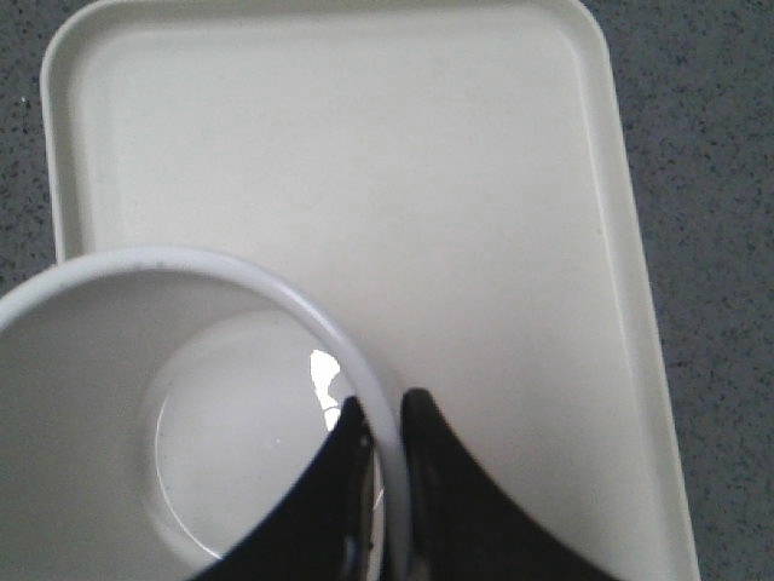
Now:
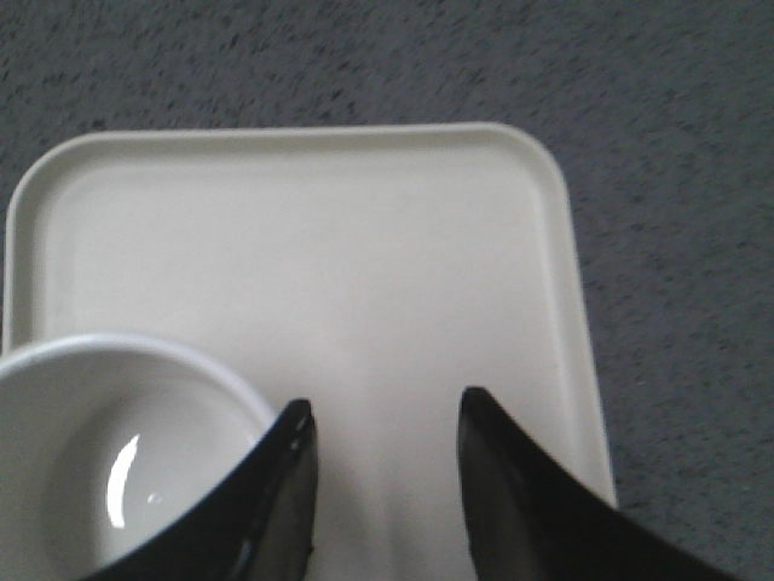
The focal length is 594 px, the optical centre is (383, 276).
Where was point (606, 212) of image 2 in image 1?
[648, 73]
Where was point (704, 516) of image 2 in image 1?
[738, 372]
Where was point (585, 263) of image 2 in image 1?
[626, 126]
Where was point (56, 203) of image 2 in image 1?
[85, 73]
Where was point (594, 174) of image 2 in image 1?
[636, 33]
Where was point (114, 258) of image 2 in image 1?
[149, 129]
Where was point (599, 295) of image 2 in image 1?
[639, 160]
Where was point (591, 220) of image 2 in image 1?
[633, 82]
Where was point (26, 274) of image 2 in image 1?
[63, 145]
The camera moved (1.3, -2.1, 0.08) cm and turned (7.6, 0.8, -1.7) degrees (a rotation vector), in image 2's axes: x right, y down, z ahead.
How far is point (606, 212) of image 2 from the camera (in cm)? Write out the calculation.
In image 1: (648, 73)
Lens distortion: small
Without the rotation = (648, 73) rotated by (-7.6, -0.8, 1.7) degrees = (634, 166)
Parallax in y = 166 - 212 = -46 px
Pixels from centre = 166 - 276 = -110 px
Depth = (focal length * move down - pixels from centre * move ahead) / parallax = (594 * (-2.1) - (-110) * 0.08) / (-46) = (-1247.4 - (-8.8)) / (-46) = -1238.6 / (-46) = 26.9 cm
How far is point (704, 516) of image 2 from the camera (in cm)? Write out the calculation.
In image 1: (738, 372)
Lens distortion: small
Without the rotation = (738, 372) rotated by (-7.6, -0.8, 1.7) degrees = (734, 465)
Parallax in y = 465 - 516 = -51 px
Pixels from centre = 465 - 276 = 189 px
Depth = (focal length * move down - pixels from centre * move ahead) / parallax = (594 * (-2.1) - 189 * 0.08) / (-51) = (-1247.4 - 15.12) / (-51) = -1262.52 / (-51) = 24.8 cm
